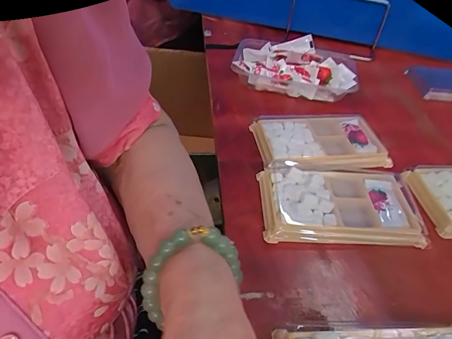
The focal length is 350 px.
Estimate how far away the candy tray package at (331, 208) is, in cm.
31.9
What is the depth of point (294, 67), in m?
0.47
